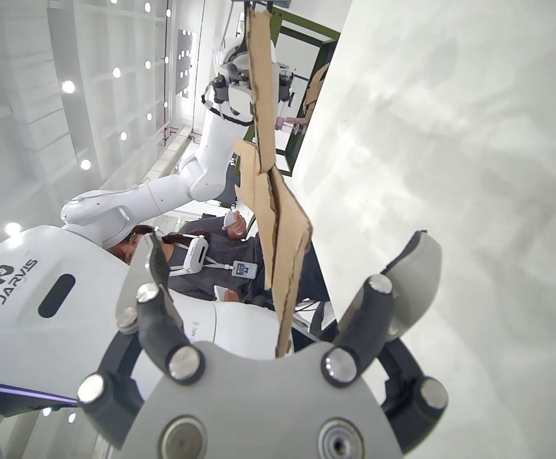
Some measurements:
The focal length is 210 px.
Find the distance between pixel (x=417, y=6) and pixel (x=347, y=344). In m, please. 0.425 m.
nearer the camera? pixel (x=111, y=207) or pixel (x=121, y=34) Pixel (x=111, y=207).
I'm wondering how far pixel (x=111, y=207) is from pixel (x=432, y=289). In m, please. 0.603 m.
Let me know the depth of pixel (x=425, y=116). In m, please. 0.234 m.
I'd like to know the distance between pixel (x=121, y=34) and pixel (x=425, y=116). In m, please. 6.726 m.
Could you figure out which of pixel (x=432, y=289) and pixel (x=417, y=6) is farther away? Pixel (x=417, y=6).
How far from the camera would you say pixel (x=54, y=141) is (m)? 3.494 m.
